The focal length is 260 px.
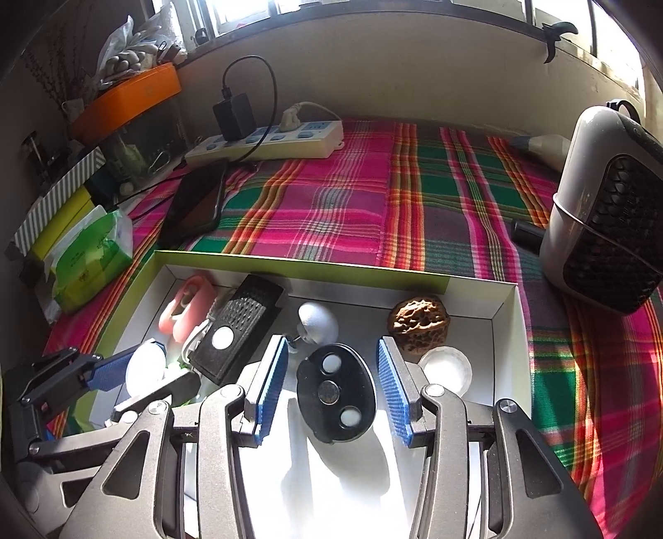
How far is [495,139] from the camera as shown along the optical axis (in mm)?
286

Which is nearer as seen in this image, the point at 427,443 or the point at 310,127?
the point at 427,443

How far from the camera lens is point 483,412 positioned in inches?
2.60

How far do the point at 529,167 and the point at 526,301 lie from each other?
0.228 m

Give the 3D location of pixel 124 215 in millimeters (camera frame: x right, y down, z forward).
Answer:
(-250, -76, 229)

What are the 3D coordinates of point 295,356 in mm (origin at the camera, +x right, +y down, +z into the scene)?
(-19, 43, 135)

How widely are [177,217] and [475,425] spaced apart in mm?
298

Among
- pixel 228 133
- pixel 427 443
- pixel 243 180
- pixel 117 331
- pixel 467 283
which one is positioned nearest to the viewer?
pixel 427 443

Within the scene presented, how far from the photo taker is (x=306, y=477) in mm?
95

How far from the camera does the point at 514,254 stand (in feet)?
0.501

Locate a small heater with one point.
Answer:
(609, 207)

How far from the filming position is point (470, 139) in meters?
0.288

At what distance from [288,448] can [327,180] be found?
0.231 metres

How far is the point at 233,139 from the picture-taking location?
1.044 ft

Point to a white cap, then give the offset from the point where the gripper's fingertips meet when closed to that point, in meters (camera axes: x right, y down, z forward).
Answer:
(446, 369), offset (0.051, 0.005, -0.028)

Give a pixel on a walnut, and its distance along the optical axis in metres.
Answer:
[419,324], 0.111 metres

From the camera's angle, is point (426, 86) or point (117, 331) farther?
point (426, 86)

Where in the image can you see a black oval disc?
[336,398]

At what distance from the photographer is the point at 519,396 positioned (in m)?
0.078

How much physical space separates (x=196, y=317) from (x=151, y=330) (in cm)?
5.6

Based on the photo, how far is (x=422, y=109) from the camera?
0.325 m
